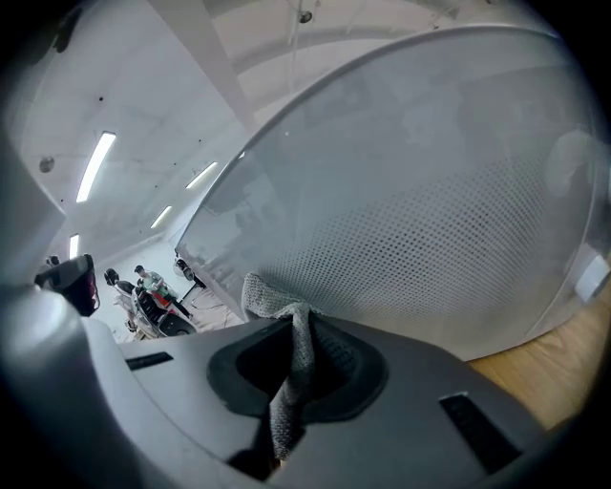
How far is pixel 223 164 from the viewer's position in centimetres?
418.7

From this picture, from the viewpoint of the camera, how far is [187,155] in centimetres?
320.7

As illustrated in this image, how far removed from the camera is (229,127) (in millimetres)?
3263

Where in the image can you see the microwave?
[429, 220]

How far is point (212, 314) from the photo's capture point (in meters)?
2.36

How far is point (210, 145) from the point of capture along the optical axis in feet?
11.38

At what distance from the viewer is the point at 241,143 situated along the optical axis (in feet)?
13.01

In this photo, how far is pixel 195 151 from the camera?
3.28m
